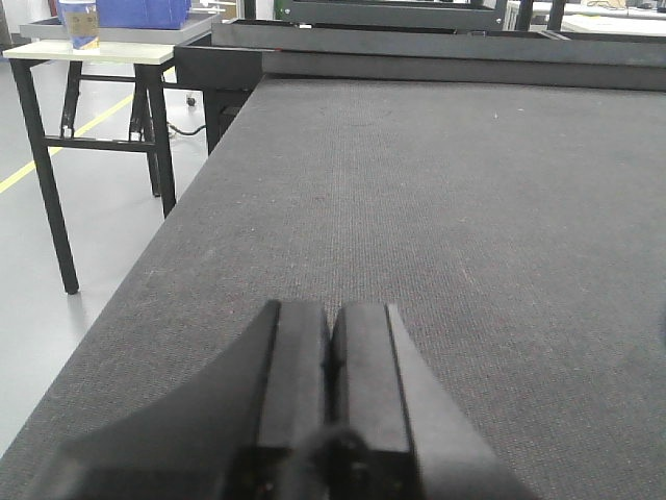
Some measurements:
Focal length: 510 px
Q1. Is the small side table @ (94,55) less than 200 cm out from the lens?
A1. yes

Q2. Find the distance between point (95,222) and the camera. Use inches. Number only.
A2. 83.7

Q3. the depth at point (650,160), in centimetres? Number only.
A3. 61.7

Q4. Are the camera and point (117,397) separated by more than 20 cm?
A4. yes

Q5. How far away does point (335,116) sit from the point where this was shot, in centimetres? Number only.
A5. 74.9

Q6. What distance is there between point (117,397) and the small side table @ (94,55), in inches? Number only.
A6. 47.9

